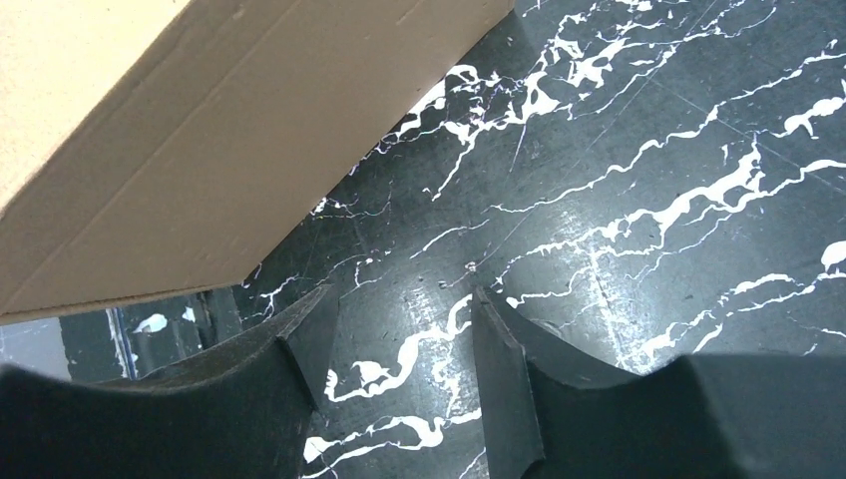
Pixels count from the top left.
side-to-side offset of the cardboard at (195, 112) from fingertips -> It's 6.7 centimetres left.
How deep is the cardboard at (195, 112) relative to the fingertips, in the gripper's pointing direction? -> Looks like 4.3 centimetres.
